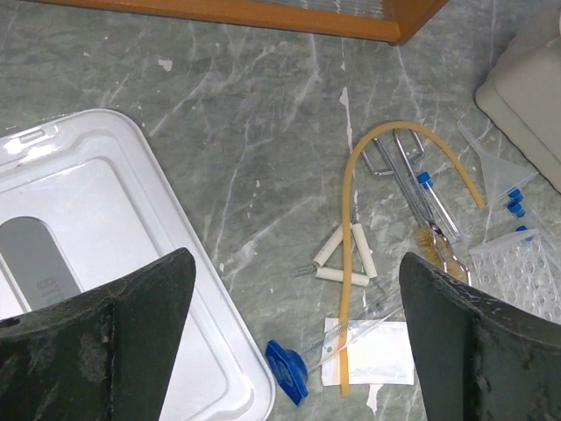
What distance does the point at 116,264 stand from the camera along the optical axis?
0.299 m

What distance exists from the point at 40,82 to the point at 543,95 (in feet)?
1.540

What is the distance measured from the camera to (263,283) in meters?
0.341

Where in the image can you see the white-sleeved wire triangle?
(364,250)

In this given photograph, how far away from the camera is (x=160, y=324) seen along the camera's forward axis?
4.65 inches

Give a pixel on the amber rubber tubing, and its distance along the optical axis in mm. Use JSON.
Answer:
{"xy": [345, 263], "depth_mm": 352}

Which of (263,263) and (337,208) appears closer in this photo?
(263,263)

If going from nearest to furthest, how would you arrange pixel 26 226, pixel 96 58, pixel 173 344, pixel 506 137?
pixel 173 344
pixel 26 226
pixel 96 58
pixel 506 137

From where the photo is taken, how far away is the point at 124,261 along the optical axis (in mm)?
301

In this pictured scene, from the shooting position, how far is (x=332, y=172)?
0.380 metres

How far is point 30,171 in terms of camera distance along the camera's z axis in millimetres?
296

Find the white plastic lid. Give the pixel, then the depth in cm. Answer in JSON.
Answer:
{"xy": [98, 175], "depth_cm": 30.8}

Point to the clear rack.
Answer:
(523, 272)

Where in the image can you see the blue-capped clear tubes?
(515, 202)

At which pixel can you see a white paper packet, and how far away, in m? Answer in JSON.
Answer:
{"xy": [379, 355], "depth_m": 0.352}

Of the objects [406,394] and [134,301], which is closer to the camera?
[134,301]

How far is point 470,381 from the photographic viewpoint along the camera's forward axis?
7.9cm

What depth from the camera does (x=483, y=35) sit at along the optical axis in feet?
1.562

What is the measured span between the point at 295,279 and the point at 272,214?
0.064 m

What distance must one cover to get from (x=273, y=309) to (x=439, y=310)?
0.830 ft

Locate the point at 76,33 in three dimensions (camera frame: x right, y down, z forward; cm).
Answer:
(-17.2, -15.0, 33.5)

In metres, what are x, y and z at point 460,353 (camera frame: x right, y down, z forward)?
(0.042, 0.033, 0.084)

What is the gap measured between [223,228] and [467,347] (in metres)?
0.276
